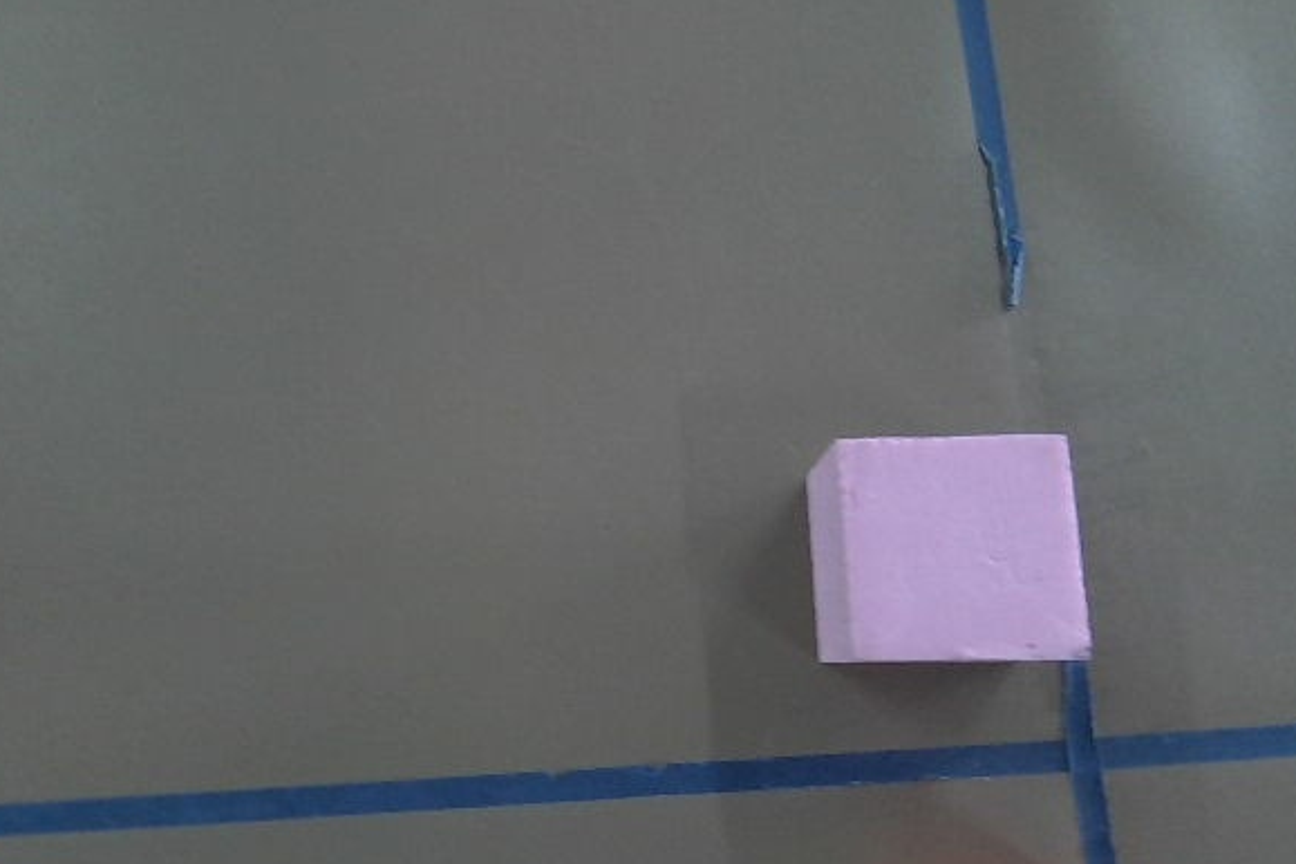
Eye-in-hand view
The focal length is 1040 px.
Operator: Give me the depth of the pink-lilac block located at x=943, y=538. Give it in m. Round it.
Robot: 0.29 m
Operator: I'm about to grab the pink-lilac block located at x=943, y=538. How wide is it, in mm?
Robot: 78 mm
